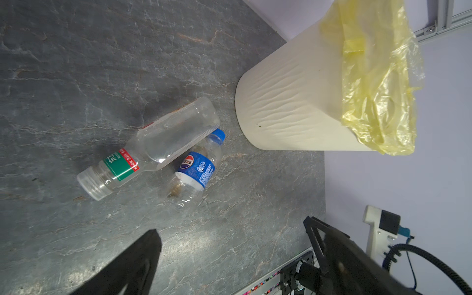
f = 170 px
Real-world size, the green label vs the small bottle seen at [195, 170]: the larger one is the small bottle.
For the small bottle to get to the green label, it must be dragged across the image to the left.
